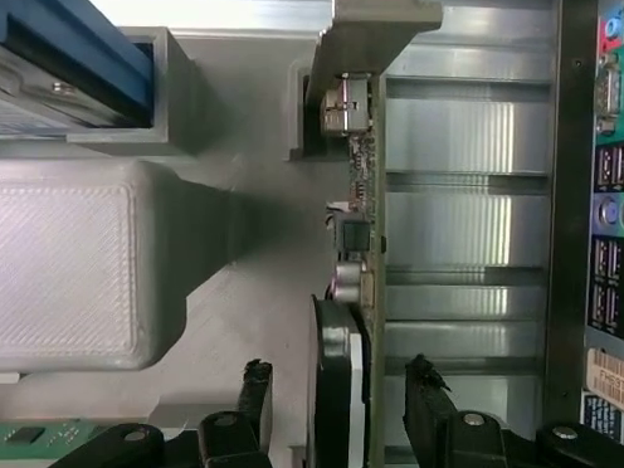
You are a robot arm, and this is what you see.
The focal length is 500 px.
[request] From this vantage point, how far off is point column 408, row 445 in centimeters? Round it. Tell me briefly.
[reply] Measured from the camera, point column 408, row 445 is 22 cm away.
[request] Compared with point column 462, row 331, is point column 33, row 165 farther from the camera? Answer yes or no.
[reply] No
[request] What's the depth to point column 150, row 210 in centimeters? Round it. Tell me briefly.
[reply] In camera coordinates, point column 150, row 210 has a depth of 6 cm.
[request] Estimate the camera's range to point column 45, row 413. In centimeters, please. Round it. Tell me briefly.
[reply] The camera is separated from point column 45, row 413 by 20 cm.
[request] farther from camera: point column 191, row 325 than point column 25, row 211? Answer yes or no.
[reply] Yes
